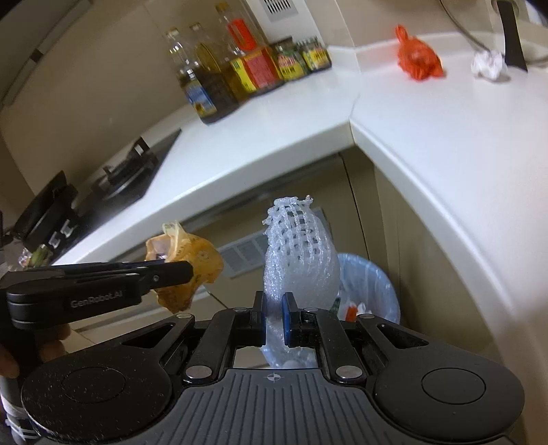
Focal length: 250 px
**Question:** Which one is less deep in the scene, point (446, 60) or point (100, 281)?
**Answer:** Point (100, 281)

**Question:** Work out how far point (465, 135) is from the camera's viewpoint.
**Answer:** 19.5 cm

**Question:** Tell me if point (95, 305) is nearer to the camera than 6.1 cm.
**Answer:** No

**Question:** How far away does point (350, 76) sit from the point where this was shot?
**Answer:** 45.4 cm

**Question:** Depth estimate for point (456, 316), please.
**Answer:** 21.1 cm

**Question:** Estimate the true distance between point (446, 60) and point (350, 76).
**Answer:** 23.7 cm

